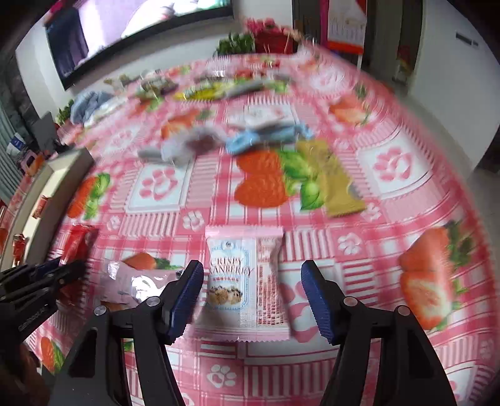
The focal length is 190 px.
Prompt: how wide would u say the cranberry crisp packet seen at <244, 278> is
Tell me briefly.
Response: Close to 4.6 cm.

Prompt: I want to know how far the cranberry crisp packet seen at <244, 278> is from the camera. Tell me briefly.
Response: That's 11.3 cm.

